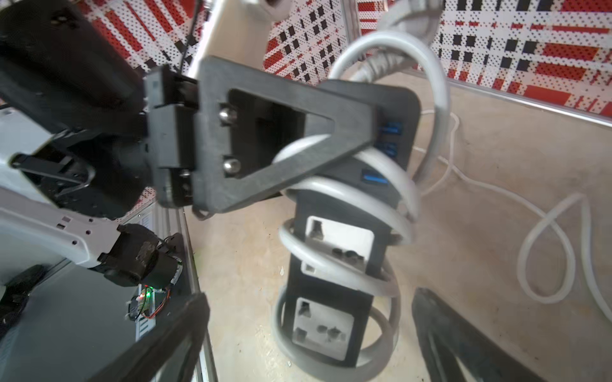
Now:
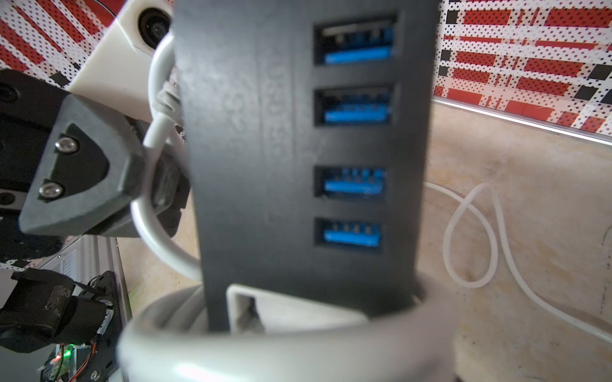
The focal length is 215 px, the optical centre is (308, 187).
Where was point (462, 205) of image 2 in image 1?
[535, 215]
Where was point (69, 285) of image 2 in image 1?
[155, 242]
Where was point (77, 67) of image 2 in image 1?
[165, 54]
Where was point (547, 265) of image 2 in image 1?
out of view
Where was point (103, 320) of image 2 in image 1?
[175, 273]
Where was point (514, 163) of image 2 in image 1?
[607, 174]
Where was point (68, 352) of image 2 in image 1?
[148, 293]
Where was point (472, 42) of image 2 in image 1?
[568, 33]
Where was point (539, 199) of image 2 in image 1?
out of view
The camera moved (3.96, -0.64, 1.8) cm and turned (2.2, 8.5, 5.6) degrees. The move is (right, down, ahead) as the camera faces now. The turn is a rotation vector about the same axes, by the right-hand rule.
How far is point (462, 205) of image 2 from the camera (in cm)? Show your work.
In image 1: (535, 215)
Lens distortion: small
With the camera's turn undone = (535, 215) rotated by (-2.2, -8.5, -5.6) degrees = (479, 201)
Disparity in x = 479 - 462 = 17 px
Pixels from centre = 479 - 308 = 171 px
Depth = (focal length * move right - pixels from centre * move ahead) / disparity = (215 * 3.96 - 171 * 1.8) / 17 = (851.4 - 307.8) / 17 = 543.6 / 17 = 32.0 cm
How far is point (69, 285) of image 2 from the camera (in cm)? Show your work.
In image 1: (155, 242)
Lens distortion: small, but non-square pixels can throw off triangulation
Depth by eye: about 33.6 cm
